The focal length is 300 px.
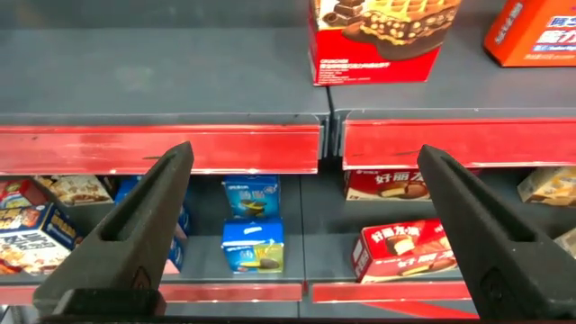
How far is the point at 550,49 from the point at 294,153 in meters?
0.232

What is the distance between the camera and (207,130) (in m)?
0.227

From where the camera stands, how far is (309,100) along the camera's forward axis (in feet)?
0.775

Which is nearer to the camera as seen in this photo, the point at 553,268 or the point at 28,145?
the point at 553,268

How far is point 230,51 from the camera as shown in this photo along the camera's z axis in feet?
0.934

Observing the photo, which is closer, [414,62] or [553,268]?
[553,268]

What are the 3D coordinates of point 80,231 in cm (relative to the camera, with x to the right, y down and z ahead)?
(-37.6, 12.9, 53.3)

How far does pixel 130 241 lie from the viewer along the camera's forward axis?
7.5cm

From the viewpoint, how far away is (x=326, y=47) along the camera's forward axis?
217mm

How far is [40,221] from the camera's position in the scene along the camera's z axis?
18.02 inches

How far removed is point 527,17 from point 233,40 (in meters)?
0.253

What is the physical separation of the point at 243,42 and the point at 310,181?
42.6 cm

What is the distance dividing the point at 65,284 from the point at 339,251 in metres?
0.560

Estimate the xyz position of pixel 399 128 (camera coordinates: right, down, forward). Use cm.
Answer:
(8.5, -2.5, 22.3)

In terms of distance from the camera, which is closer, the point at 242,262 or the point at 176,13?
the point at 176,13

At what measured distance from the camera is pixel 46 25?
1.044 feet

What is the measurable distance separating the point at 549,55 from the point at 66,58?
0.435 m

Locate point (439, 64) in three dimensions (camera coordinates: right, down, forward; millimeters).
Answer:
(136, -86, 262)

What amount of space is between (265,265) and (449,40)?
17.36 inches

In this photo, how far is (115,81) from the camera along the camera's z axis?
25.7 centimetres

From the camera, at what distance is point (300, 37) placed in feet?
0.983

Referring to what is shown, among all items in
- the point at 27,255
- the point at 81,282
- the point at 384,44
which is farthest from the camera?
the point at 27,255

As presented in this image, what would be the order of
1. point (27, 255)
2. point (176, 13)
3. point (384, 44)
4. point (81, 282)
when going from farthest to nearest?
1. point (27, 255)
2. point (176, 13)
3. point (384, 44)
4. point (81, 282)
